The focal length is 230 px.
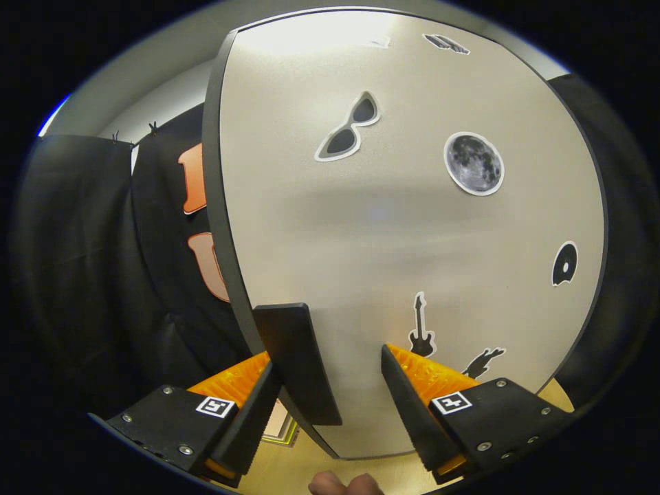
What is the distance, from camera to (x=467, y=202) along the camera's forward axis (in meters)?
0.11

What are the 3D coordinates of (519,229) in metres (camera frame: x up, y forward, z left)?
(0.016, 0.111, -0.127)

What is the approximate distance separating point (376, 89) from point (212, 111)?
0.12 m

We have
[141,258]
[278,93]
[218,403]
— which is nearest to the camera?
[218,403]

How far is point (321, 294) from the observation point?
0.13 m

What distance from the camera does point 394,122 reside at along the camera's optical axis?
0.362ft

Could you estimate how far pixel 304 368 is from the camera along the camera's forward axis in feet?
0.36

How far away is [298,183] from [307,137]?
3.3 centimetres

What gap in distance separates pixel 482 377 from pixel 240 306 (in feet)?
0.71

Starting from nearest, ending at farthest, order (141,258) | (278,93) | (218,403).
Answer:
(218,403), (278,93), (141,258)

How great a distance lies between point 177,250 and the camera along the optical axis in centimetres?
70.7

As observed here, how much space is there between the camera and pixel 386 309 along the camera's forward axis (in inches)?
5.09

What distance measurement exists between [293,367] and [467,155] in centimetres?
18.0

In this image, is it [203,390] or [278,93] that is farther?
[278,93]

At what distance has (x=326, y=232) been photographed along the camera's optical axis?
0.12 metres

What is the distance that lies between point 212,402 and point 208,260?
28.88 inches

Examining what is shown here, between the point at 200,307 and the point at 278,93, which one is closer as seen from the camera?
the point at 278,93

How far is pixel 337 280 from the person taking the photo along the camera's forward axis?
0.423 ft

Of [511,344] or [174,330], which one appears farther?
[174,330]

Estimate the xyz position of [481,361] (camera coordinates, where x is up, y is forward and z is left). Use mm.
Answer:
(-107, 131, -126)

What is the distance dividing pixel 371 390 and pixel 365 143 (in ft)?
0.66

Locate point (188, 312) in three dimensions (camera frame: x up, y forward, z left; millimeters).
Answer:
(-290, 737, 568)

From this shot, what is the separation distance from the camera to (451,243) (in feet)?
0.39
